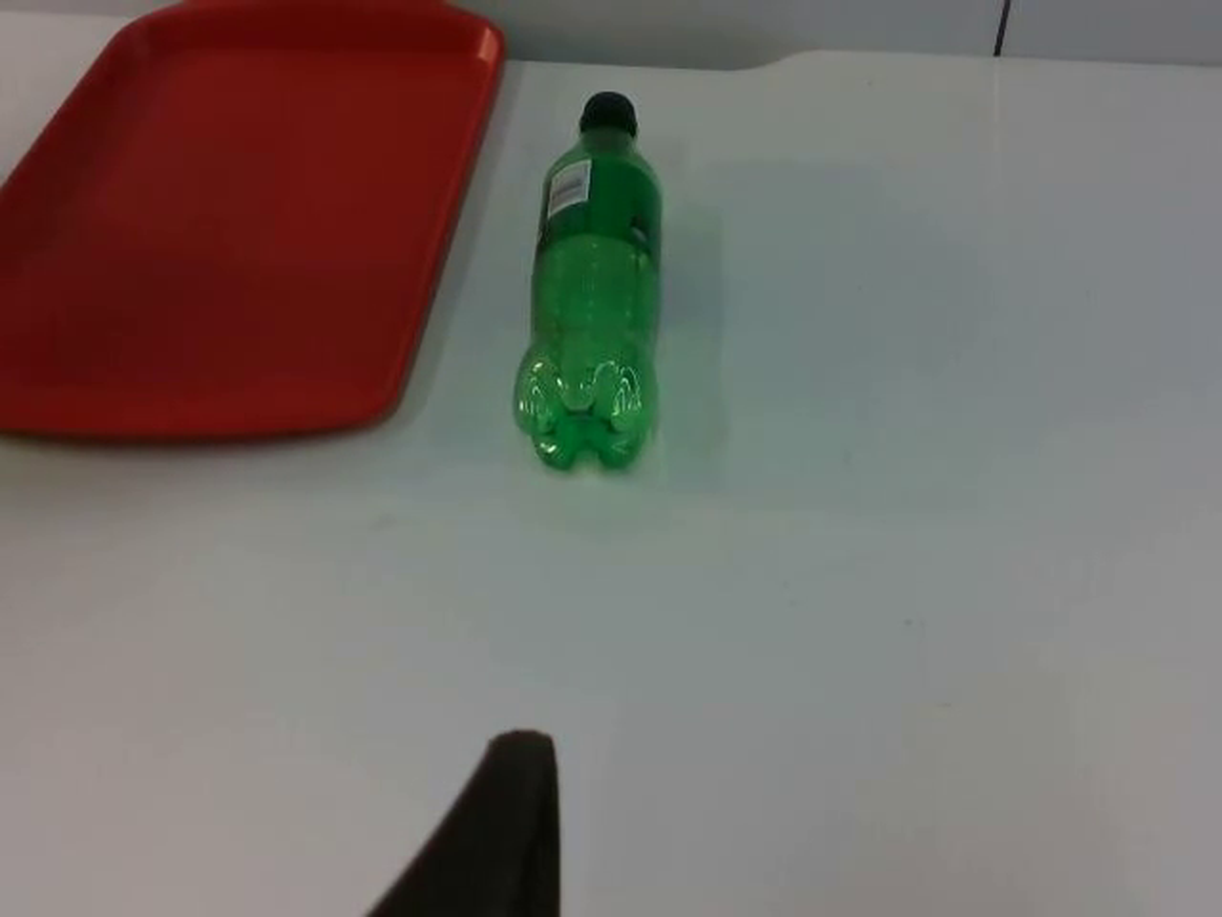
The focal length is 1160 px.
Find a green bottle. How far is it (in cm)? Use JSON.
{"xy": [587, 386], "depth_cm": 47.9}
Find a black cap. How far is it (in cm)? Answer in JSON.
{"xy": [608, 109], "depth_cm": 61.4}
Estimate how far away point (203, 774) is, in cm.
42.8
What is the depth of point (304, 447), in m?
0.530
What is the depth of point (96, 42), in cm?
77.5
